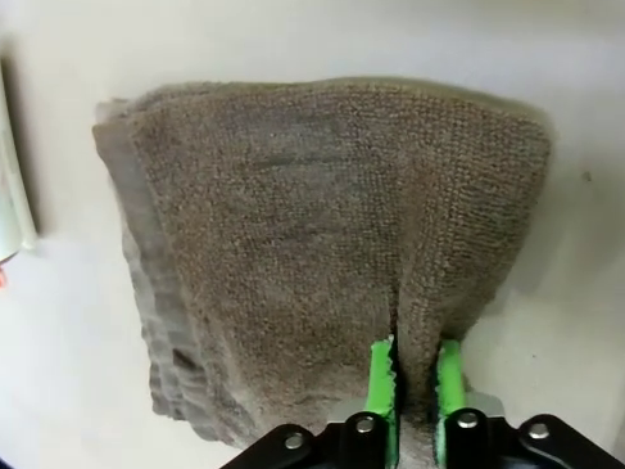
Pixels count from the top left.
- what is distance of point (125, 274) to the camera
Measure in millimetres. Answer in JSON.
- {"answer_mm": 206}
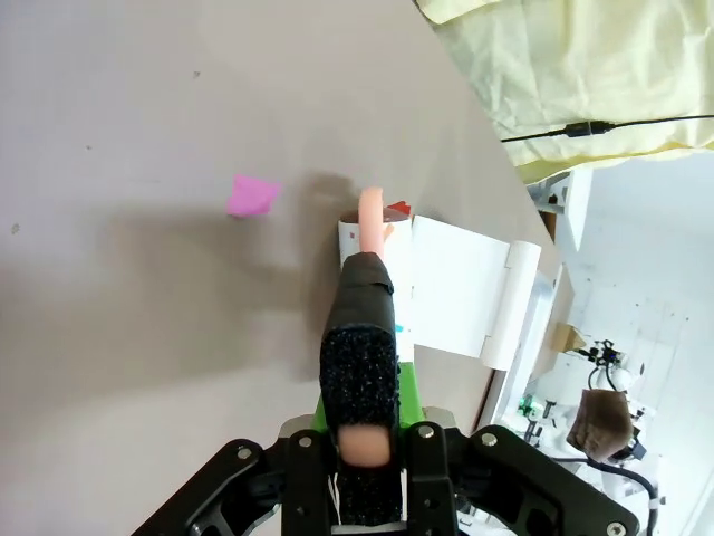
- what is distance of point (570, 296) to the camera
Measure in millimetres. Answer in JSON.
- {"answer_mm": 2715}
